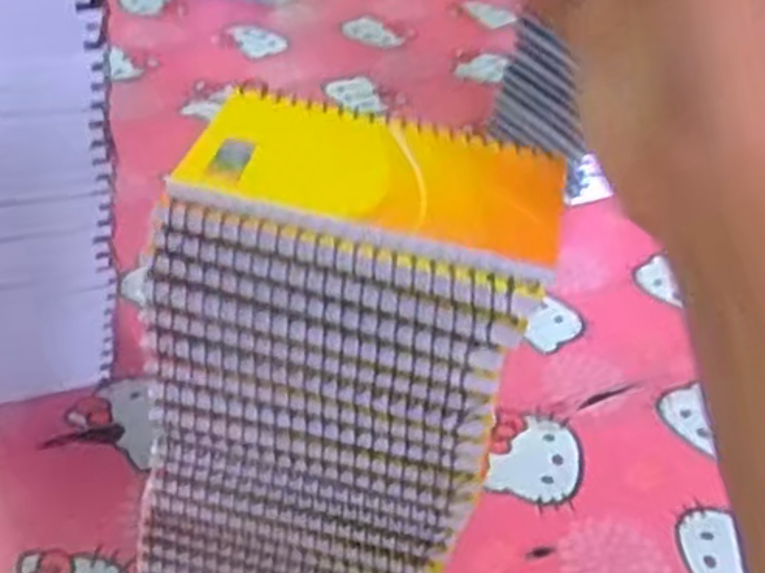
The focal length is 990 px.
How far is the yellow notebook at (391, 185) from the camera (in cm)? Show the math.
Edges: (195, 140), (561, 223)
True size ≈ 13.3 cm
Apparent size = √((561 − 195)² + (223 − 140)²) = 375 px
Distance = focal length × true size / apparent size = 990 × 13.3 / 375 = 35.1 cm
